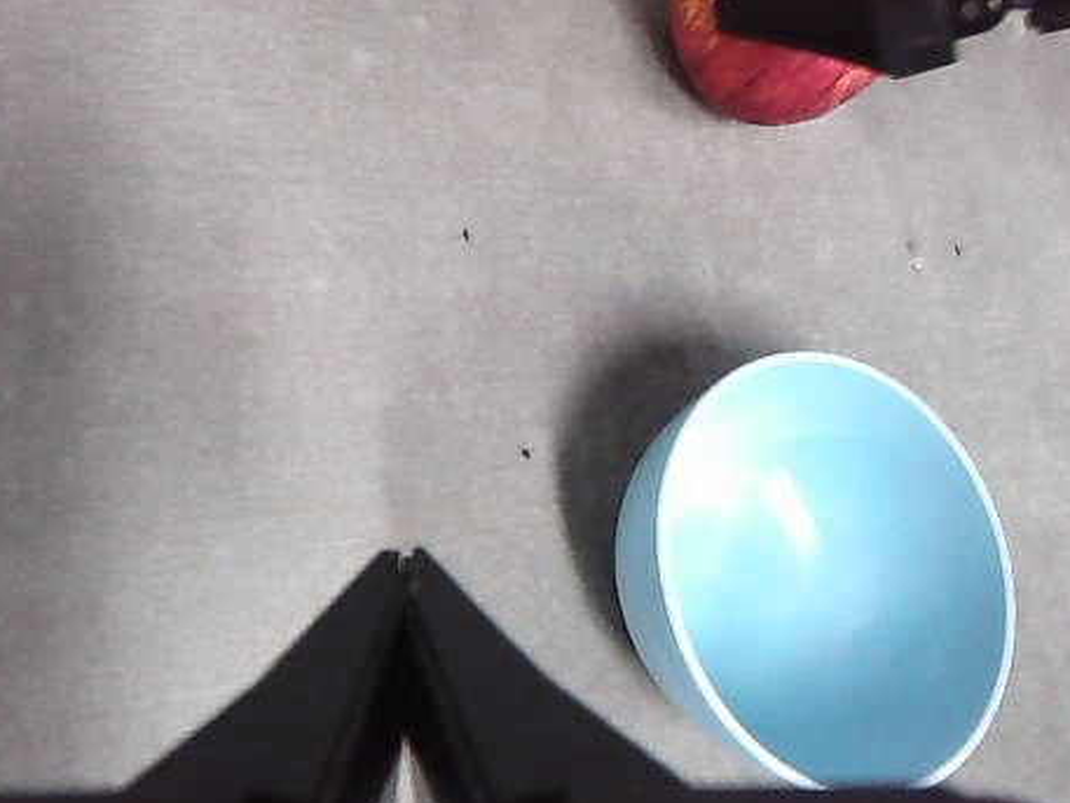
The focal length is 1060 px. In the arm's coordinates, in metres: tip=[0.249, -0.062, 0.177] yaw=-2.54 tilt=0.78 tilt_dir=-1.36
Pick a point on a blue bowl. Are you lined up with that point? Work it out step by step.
Blue bowl: pixel (818, 579)
Spot straight below the gripper: (177, 699)
Error right in the image: about 0.201 m
Error up in the image: about 0.039 m
Image right, in the arm's axes = (cos(yaw), sin(yaw)) = (cos(-2.54), sin(-2.54)) = (-0.824, -0.566)
Image up, in the arm's axes = (-sin(yaw), cos(yaw)) = (0.566, -0.824)
Move = error right * image right + error up * image up = 0.201 * (-0.824, -0.566) + 0.039 * (0.566, -0.824) = (-0.144, -0.146) m
New position = tip + move = (0.249, -0.062) + (-0.144, -0.146) = (0.105, -0.208) m
Distance to move = sqrt((-0.144)^2 + (-0.146)^2) = 0.205 m
Lined up (within 0.02 m)? 0.205 >= 0.02, so no
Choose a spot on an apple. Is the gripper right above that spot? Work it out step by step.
Apple: pixel (766, 85)
Spot straight below the gripper: (177, 699)
Error right in the image: about 0.181 m
Error up in the image: about 0.201 m
Image right, in the arm's axes = (cos(yaw), sin(yaw)) = (cos(-2.54), sin(-2.54)) = (-0.824, -0.566)
Image up, in the arm's axes = (-sin(yaw), cos(yaw)) = (0.566, -0.824)
Move = error right * image right + error up * image up = 0.181 * (-0.824, -0.566) + 0.201 * (0.566, -0.824) = (-0.035, -0.268) m
New position = tip + move = (0.249, -0.062) + (-0.035, -0.268) = (0.214, -0.330) m
Distance to move = sqrt((-0.035)^2 + (-0.268)^2) = 0.270 m
Lined up (within 0.02 m)? 0.270 >= 0.02, so no
